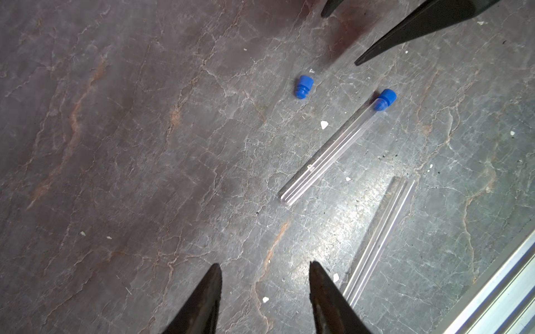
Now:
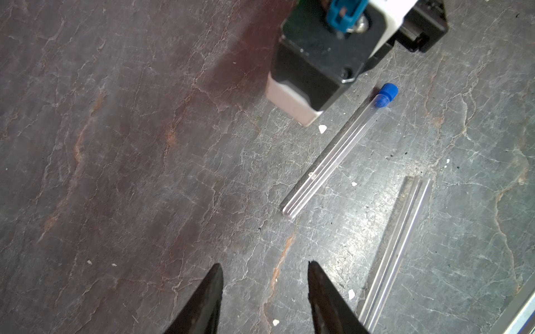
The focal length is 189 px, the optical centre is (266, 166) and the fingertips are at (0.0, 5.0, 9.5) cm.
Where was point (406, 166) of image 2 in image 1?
[395, 167]
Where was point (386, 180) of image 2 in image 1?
[377, 178]
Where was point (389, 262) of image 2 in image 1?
[371, 251]
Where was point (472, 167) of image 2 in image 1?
[450, 174]
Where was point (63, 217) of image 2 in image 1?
[56, 186]
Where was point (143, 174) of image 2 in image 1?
[145, 151]
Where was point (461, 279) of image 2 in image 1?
[430, 269]
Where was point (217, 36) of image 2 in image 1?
[230, 20]
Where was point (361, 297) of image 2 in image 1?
[344, 281]
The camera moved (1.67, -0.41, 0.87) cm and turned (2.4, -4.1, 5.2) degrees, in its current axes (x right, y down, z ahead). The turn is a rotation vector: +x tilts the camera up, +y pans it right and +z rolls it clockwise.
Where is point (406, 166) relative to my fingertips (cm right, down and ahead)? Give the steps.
Same point in image 1: (395, 167)
Lens distortion: small
Corrected for the turn = (395, 167) rotated by (-2.4, 4.1, -5.2) degrees = (416, 162)
Disparity in x = 416 - 406 = 10 px
Pixels from centre = 416 - 266 = 150 px
Depth = (focal length · move right - pixels from centre · move ahead) / disparity = (189 · 1.67 - 150 · 0.87) / 10 = (315.63 - 130.5) / 10 = 185.13 / 10 = 18.5 cm
Right of the camera ≈ 13.8 cm
Down from the camera ≈ 0.1 cm
Offset = (right, down, depth) - fingertips = (13.8, 0.1, 18.5) - (0.0, 5.0, 9.5) = (13.8, -4.9, 9.0) cm
Between the fingers? no
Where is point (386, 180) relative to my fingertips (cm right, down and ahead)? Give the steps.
Same point in image 1: (377, 178)
Lens distortion: small
Corrected for the turn = (377, 178) rotated by (-2.4, 4.1, -5.2) degrees = (397, 175)
Disparity in x = 397 - 386 = 11 px
Pixels from centre = 397 - 266 = 131 px
Depth = (focal length · move right - pixels from centre · move ahead) / disparity = (189 · 1.67 - 131 · 0.87) / 11 = (315.63 - 113.97) / 11 = 201.66 / 11 = 18.3 cm
Right of the camera = (x - centre x) · depth / focal length = (386 - 266) · 18.3 / 189 = 11.6 cm
Down from the camera = (y - centre y) · depth / focal length = (180 - 166) · 18.3 / 189 = 1.4 cm
Offset = (right, down, depth) - fingertips = (11.6, 1.4, 18.3) - (0.0, 5.0, 9.5) = (11.6, -3.6, 8.8) cm
Between the fingers? no
